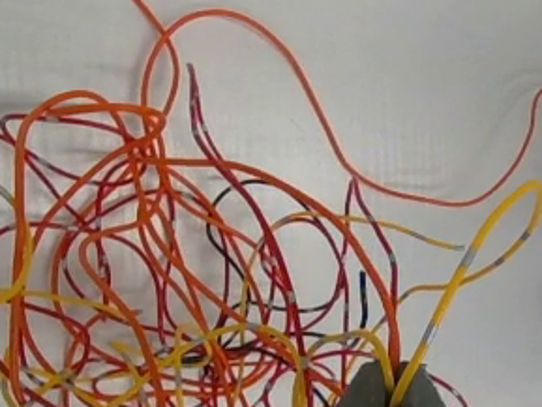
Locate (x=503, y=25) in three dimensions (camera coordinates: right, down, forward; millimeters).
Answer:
(99, -78, 315)

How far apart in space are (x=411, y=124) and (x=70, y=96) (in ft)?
0.43

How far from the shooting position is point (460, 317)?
0.32 metres

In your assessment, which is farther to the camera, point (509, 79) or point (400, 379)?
point (509, 79)

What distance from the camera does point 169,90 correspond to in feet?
0.85

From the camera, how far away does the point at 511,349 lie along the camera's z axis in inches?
13.02

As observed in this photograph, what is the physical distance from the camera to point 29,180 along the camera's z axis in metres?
0.24

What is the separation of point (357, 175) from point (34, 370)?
0.14 meters

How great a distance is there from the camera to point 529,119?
0.33m

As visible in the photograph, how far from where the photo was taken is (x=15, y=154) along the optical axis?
240mm

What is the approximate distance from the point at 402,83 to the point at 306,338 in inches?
4.34

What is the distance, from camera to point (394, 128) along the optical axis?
0.972ft

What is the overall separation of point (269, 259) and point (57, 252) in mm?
74

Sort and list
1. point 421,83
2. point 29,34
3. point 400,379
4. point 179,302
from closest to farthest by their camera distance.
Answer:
point 400,379, point 29,34, point 179,302, point 421,83

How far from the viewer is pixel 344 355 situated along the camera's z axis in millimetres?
292

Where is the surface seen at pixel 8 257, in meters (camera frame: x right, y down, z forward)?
(-0.083, 0.018, 0.240)

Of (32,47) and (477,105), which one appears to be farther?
(477,105)

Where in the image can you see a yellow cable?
(456, 278)
